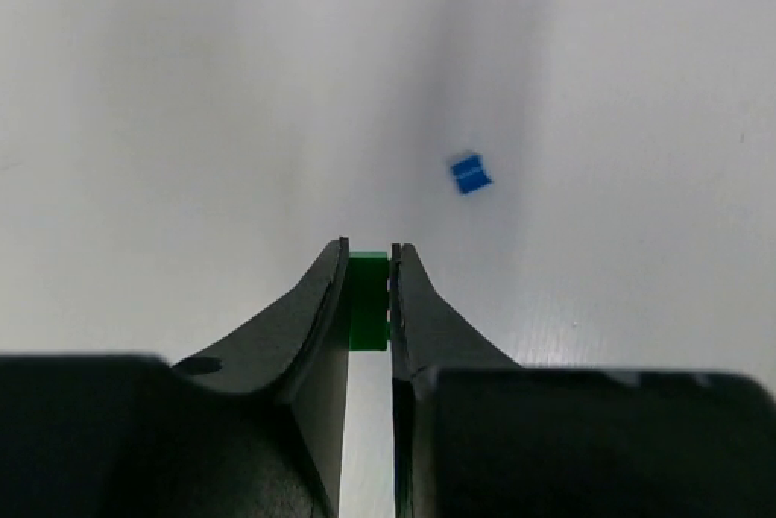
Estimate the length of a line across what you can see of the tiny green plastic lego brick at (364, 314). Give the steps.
Physical span ≈ 2.4 cm
Edges: (364, 350), (366, 253)
Span in pixels = √((366 − 364)² + (350 − 253)²) = 97 px
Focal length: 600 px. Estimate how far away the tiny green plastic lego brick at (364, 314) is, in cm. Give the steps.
Distance from the camera = focal length × physical span ÷ span in pixels = 600 × 2.4 ÷ 97 = 14.8 cm
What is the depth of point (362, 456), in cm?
28.5
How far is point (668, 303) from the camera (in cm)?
29.6
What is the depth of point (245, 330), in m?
0.09
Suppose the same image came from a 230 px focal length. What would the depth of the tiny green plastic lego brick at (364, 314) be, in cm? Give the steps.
Distance from the camera = focal length × physical span ÷ span in pixels = 230 × 2.4 ÷ 97 = 5.7 cm
